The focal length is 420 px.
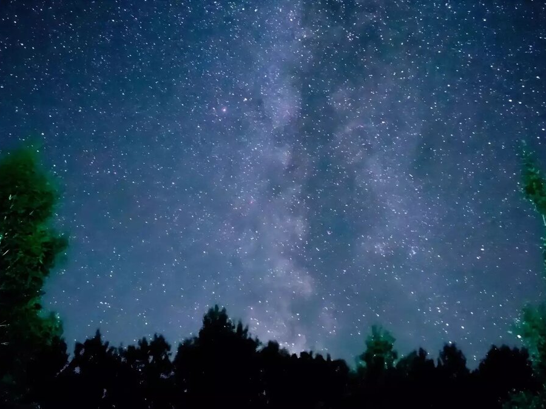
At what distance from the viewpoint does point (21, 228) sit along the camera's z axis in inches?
502

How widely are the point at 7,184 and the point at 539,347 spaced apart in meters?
15.5

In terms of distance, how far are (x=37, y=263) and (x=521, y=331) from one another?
45.9 ft

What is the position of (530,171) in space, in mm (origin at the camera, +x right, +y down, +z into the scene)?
(7642, -972, 12086)

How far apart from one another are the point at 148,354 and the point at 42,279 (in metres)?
13.5

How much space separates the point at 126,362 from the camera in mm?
24586

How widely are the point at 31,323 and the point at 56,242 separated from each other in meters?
2.57

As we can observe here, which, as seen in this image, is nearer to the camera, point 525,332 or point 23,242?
point 525,332

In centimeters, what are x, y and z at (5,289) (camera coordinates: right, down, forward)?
(-761, 243, 1214)

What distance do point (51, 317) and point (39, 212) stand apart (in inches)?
130

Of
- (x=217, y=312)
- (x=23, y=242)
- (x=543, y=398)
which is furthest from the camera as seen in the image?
(x=217, y=312)

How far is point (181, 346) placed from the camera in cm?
2368

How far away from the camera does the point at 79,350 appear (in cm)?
2424

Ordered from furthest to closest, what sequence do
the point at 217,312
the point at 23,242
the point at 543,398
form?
1. the point at 217,312
2. the point at 23,242
3. the point at 543,398

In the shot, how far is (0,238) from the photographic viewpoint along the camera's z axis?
12488 mm

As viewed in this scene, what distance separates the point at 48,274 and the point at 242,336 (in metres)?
12.4

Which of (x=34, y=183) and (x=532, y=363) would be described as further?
(x=34, y=183)

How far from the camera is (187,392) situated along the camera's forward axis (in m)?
21.8

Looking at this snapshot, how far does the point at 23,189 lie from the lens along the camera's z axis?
516 inches

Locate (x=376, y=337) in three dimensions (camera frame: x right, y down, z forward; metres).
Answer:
(6.42, 8.26, 25.57)

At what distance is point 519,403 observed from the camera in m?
9.56

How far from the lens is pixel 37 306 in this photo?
12.9m

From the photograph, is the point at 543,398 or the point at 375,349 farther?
the point at 375,349
